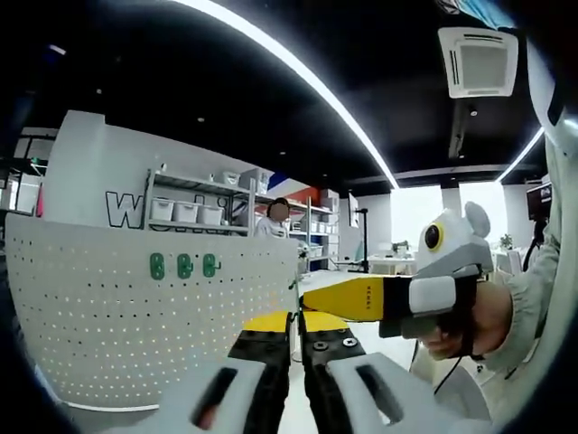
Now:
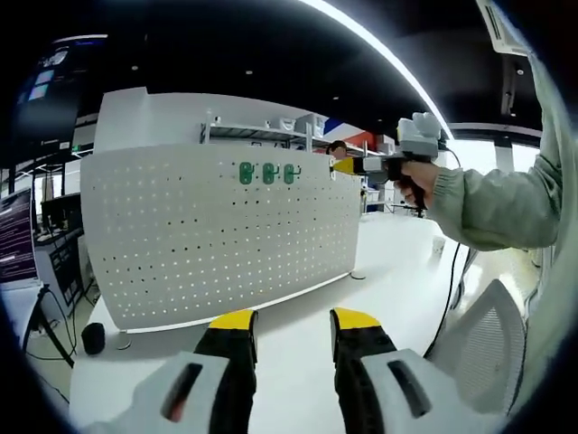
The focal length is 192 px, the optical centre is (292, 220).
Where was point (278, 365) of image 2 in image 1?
out of view
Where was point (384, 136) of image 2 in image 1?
[328, 191]
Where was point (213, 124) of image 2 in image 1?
[158, 171]
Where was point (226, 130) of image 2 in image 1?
[170, 180]
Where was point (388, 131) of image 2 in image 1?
[333, 185]
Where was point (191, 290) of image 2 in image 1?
[119, 382]
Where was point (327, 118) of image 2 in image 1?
[272, 173]
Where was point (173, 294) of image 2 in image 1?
[102, 382]
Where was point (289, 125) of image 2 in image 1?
[233, 179]
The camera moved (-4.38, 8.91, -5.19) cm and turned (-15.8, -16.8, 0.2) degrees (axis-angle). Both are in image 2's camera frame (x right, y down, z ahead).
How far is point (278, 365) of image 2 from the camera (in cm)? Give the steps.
Match in image 1: out of view, so can't triangulate
Depth by eye ≈ 25.5 cm
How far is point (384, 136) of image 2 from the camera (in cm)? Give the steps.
Match in image 1: (328, 191)
Lens distortion: too large to triangulate
Depth by eye ≈ 449.0 cm
